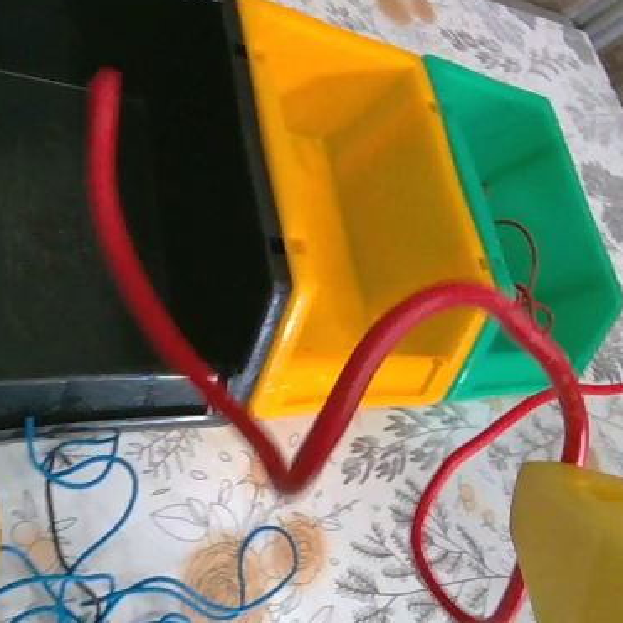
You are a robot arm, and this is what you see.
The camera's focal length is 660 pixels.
1. If one sentence says the square green plastic bin at column 511, row 155 is not left of centre and another says the square green plastic bin at column 511, row 155 is not right of centre, which sentence is wrong, the second or the first?
the second
2. Imagine wiping the image blank with a sideways stroke beginning at the right border. Does the square green plastic bin at column 511, row 155 vanish ahead of the centre point?
yes
3. When the black plastic bin at column 37, row 340 is dragged toward the photo's centre, which side of it leads, left or right?
right
4. Were the photo reflected across its vertical midline, where would the black plastic bin at column 37, row 340 end up, left or right?
right
